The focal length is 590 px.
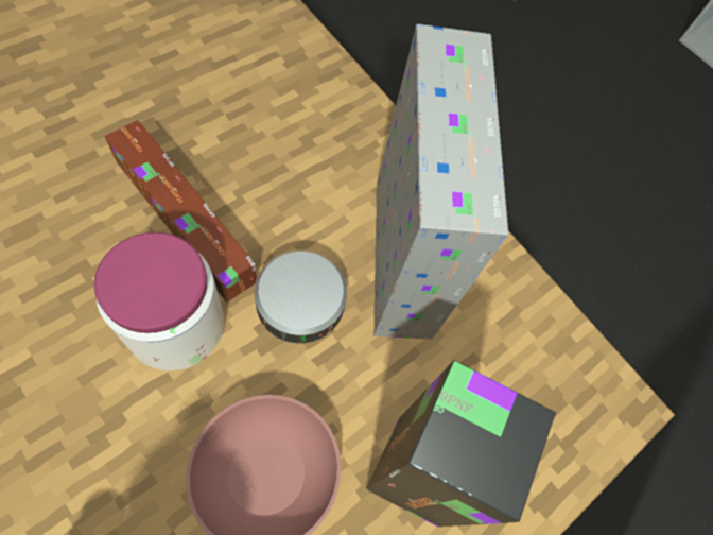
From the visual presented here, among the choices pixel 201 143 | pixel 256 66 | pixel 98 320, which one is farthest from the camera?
pixel 256 66

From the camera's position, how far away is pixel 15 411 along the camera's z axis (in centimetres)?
51.1

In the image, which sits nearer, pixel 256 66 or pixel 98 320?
pixel 98 320

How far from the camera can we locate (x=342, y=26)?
5.927 feet

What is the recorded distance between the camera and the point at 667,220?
1.641m

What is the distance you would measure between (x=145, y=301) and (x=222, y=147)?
250 millimetres

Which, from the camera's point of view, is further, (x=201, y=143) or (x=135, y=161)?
(x=201, y=143)

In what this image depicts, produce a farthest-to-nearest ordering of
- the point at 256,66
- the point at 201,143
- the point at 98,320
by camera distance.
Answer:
1. the point at 256,66
2. the point at 201,143
3. the point at 98,320

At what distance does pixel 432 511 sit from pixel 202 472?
188mm

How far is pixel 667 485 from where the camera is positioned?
1.327 m

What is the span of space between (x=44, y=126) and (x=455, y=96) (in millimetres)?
446

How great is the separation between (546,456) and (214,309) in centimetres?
33.1

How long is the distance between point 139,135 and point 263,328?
0.728ft

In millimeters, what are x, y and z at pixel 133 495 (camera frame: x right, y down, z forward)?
(-181, 186, 493)

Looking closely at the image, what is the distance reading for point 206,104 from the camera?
66.0 cm

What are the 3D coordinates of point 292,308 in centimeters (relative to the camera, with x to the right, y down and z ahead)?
(-5.7, 3.7, 53.6)

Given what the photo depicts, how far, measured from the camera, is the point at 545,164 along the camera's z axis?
1.676 m

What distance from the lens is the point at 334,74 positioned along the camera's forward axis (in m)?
0.698

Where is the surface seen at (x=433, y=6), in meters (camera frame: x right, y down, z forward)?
(0.251, -0.845, 1.887)

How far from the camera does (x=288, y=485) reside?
1.650 ft

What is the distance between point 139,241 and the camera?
18.21 inches

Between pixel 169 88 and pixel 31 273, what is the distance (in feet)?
0.804
